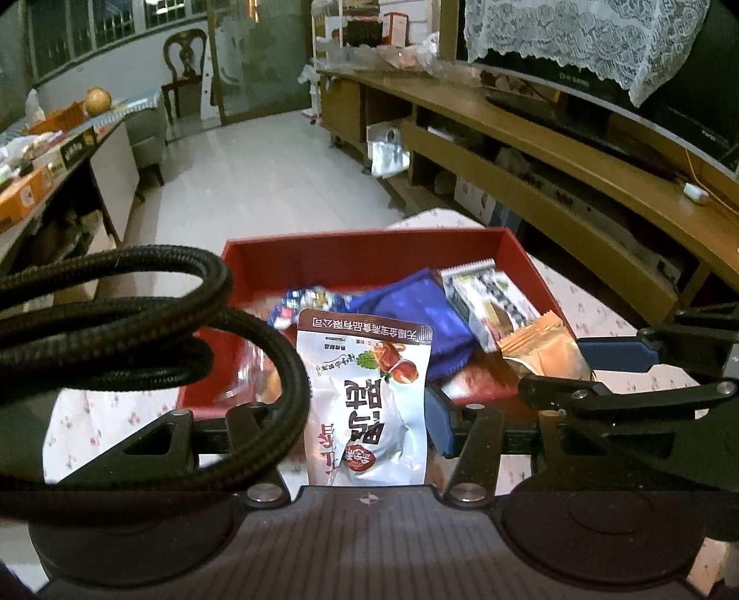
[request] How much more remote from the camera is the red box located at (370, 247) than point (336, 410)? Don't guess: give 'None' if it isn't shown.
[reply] 0.190 m
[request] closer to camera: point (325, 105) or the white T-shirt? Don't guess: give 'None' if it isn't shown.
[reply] None
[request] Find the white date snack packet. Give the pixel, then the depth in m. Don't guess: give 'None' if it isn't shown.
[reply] (365, 393), 0.149 m
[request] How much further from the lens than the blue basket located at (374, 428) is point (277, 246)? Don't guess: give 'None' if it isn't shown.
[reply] None
